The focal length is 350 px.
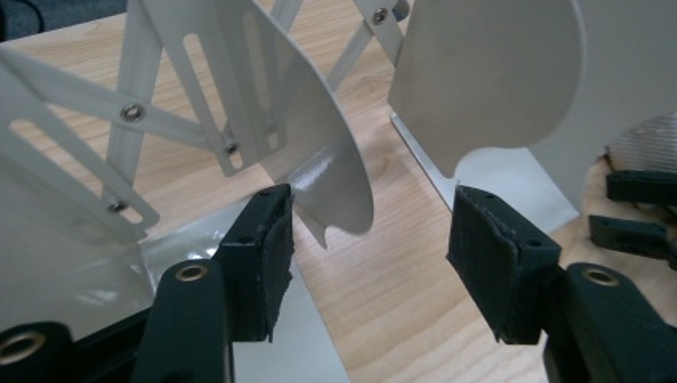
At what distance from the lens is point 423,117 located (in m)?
0.230

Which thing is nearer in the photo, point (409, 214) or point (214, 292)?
point (214, 292)

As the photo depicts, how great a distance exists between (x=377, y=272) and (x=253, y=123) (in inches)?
4.70

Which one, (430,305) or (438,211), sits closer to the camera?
(430,305)

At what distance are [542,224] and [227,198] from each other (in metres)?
0.221

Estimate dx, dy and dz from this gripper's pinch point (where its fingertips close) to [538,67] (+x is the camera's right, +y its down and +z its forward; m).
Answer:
(0.074, -0.059, 0.031)

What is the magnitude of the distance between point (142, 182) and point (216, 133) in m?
0.095

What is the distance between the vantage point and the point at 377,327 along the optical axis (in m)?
0.208

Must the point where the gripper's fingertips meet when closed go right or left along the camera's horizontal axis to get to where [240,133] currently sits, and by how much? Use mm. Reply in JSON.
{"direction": "left", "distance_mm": 63}

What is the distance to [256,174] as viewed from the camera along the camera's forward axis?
248 mm

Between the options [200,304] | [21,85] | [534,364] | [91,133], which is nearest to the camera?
[200,304]

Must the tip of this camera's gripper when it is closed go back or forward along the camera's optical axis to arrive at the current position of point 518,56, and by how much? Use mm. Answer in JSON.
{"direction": "forward", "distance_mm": 36}

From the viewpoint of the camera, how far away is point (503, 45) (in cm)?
15.3

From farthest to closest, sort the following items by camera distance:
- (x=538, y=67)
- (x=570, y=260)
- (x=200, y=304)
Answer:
(x=570, y=260)
(x=538, y=67)
(x=200, y=304)

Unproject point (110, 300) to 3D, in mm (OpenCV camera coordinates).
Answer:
(-136, 65, 205)

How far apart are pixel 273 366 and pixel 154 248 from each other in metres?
0.106

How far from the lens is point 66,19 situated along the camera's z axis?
1.167 metres

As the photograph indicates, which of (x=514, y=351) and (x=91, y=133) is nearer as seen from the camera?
(x=514, y=351)

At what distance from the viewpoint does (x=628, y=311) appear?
0.057 meters

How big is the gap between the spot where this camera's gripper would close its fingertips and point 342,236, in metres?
0.120

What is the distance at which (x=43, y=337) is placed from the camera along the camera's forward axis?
57 millimetres

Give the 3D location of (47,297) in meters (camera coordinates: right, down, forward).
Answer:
(-0.172, 0.062, 0.202)

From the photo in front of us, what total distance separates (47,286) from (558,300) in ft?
0.847

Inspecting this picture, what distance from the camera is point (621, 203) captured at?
0.840 ft

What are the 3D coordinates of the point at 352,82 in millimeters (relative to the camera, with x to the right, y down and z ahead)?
(11, -92, 292)

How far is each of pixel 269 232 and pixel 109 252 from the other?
0.189m

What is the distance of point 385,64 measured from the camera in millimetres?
304
